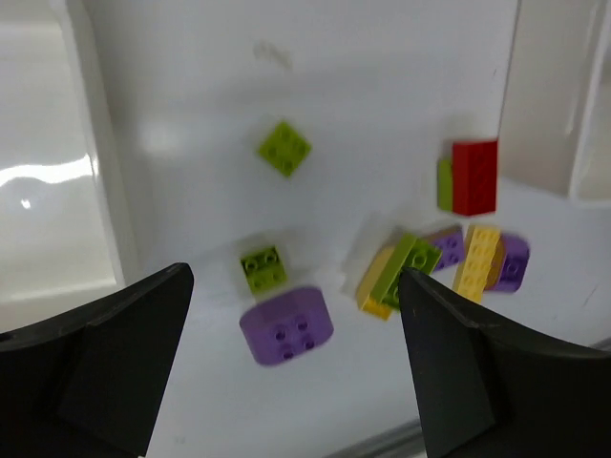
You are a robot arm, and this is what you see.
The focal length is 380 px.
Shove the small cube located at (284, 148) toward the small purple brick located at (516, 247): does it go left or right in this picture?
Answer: right
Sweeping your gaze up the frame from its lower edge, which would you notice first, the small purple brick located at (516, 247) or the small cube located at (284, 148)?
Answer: the small purple brick
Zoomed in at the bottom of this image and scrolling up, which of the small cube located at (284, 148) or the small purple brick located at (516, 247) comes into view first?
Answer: the small purple brick
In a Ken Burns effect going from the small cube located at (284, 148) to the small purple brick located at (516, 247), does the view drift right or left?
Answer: right
